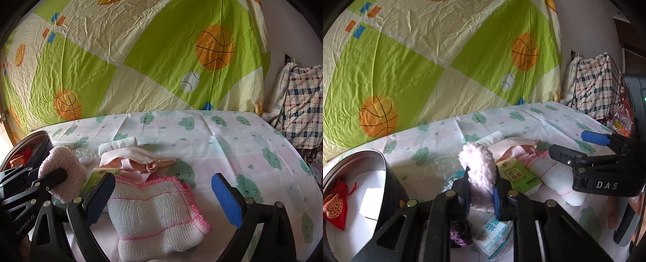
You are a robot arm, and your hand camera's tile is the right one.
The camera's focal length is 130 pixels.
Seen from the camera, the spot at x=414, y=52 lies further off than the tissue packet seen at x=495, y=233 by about 15.5 centimetres.
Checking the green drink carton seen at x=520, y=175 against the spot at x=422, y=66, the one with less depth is the green drink carton seen at x=520, y=175.
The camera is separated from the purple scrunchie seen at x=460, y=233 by 8.3 centimetres.
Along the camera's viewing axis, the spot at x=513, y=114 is 40.9 centimetres out.
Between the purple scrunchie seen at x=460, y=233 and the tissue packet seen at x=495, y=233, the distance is 3.6 centimetres.
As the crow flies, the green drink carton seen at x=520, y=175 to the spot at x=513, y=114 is 27.7 centimetres.
